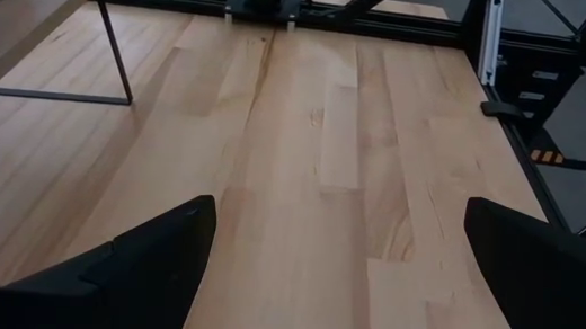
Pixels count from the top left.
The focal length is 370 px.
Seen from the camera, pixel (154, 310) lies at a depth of 7.5 cm.
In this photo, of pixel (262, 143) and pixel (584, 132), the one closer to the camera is pixel (262, 143).
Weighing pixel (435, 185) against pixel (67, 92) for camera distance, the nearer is pixel (435, 185).
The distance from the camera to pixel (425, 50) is 61.3 cm.
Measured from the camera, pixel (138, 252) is 7.1 cm away.
